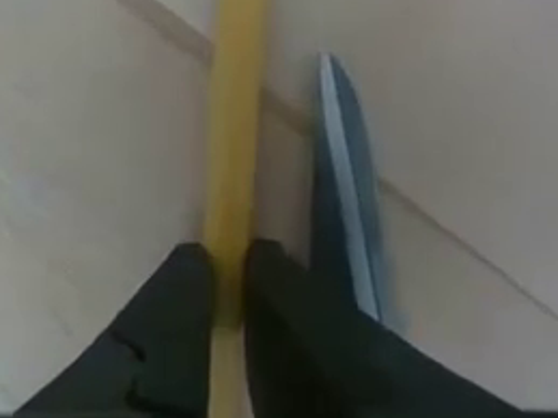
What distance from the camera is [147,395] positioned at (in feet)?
0.204

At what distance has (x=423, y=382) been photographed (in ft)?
0.228

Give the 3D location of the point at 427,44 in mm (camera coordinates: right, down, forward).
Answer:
(20, -23, 102)

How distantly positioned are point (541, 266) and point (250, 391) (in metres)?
0.047

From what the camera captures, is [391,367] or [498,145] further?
[498,145]

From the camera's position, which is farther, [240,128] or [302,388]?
[240,128]

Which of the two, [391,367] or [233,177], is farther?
[233,177]

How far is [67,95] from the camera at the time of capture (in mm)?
105

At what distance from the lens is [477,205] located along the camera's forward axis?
10.9 centimetres

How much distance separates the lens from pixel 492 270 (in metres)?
0.112

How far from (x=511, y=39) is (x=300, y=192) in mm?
36

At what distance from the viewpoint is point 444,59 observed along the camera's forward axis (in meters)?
0.102

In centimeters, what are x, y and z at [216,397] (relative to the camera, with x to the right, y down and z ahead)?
(-1.1, 3.0, 11.6)

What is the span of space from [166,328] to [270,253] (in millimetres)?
30

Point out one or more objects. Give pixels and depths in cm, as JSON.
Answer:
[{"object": "yellow pencil", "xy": [233, 18], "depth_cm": 9.8}]

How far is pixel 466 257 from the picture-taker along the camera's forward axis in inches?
4.40

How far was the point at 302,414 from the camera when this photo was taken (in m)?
0.075

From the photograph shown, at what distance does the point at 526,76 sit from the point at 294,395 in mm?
56
